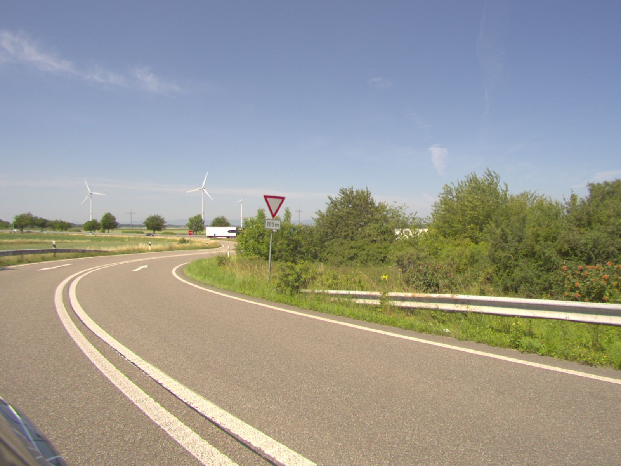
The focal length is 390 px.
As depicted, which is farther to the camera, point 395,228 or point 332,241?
point 332,241

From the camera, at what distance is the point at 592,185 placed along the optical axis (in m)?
59.2

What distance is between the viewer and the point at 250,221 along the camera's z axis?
34.8 m

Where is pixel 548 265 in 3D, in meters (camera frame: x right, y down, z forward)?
(9.29, 1.22, 14.69)

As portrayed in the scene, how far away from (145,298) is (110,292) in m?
2.01

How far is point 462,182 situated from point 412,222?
7146mm

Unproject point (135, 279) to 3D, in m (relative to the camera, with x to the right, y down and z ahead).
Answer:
(-7.58, 1.95, 17.25)

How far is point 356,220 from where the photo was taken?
41.0 metres

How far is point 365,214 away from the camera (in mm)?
41202

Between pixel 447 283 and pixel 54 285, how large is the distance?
13116 mm

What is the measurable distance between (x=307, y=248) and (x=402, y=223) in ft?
31.8

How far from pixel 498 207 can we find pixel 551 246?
21679 mm

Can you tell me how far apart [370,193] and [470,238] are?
36.8 feet

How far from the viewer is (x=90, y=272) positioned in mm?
19699

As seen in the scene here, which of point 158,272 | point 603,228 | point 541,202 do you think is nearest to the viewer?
point 603,228

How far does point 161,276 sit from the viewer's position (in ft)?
62.4

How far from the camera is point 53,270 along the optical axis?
2038 centimetres

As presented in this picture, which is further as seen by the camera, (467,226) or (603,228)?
(467,226)

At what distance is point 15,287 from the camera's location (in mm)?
13024

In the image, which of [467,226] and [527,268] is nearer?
[527,268]

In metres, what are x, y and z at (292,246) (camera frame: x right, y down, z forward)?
(-1.50, 1.11, 34.46)

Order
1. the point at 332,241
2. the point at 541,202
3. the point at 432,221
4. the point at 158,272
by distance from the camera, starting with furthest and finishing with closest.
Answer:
the point at 541,202 > the point at 332,241 > the point at 432,221 > the point at 158,272

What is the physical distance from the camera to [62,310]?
8732 mm
